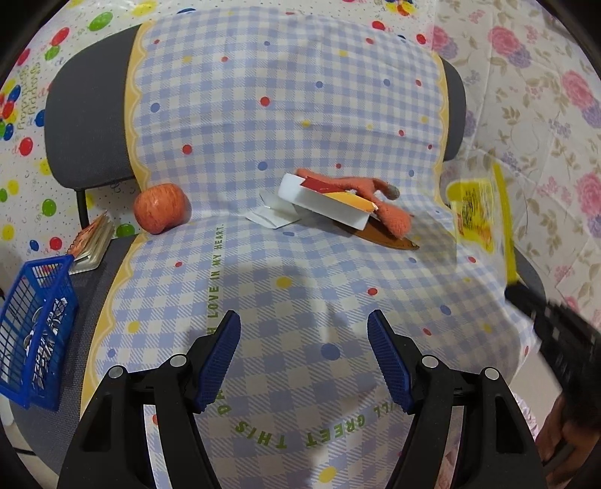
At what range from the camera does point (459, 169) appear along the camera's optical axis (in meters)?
0.562

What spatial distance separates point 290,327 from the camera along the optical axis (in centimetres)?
17.7

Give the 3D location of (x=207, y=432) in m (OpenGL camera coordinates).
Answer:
(-0.064, -0.118, -0.113)

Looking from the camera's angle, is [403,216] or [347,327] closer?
[347,327]

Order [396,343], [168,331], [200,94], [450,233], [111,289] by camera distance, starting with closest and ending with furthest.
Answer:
[396,343]
[168,331]
[111,289]
[200,94]
[450,233]

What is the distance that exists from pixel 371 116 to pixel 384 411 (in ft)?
1.318

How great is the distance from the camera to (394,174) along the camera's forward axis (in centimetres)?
39.9

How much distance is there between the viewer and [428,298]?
21.8 cm

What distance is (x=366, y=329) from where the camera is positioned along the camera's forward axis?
178mm

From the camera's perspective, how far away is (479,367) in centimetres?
15.7

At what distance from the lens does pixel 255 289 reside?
8.21 inches

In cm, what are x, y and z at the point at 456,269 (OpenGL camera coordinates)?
(20.9, -1.8, -26.5)

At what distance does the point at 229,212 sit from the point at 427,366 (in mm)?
333

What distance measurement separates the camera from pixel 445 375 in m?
0.061

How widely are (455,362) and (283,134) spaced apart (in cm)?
35.1

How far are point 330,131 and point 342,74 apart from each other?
0.335 ft

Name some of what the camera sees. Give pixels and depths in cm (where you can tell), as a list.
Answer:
- small spiral notebook [91,242]
- checked cloth [262,270]: 22.7 cm
- torn white paper scrap [272,216]: 32.7 cm
- red apple [162,209]: 26.2 cm
- chair backrest [86,113]
- blue basket [35,330]

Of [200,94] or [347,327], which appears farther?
[200,94]
